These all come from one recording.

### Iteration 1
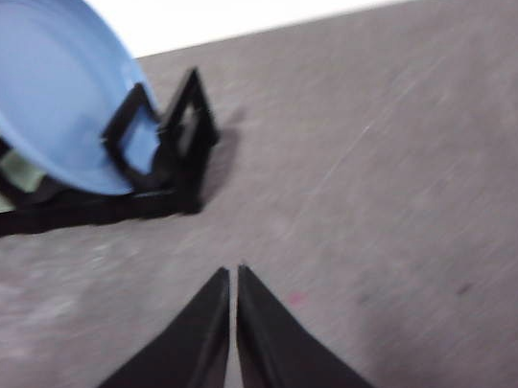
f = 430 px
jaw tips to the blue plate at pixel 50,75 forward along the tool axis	263 millimeters

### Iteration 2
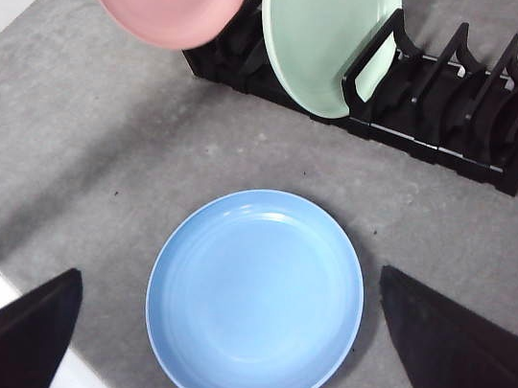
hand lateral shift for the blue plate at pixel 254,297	21 millimeters right
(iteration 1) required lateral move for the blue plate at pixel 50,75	Left

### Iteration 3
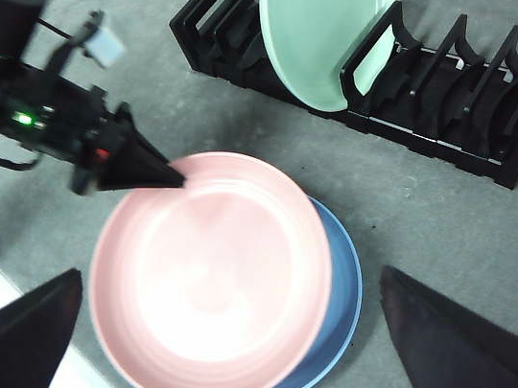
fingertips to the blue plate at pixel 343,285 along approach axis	206 millimeters
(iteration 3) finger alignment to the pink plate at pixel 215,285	14 millimeters left and 145 millimeters down
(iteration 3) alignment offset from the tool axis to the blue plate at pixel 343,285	95 millimeters right and 146 millimeters down
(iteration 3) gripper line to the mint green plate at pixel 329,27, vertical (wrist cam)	55 millimeters up
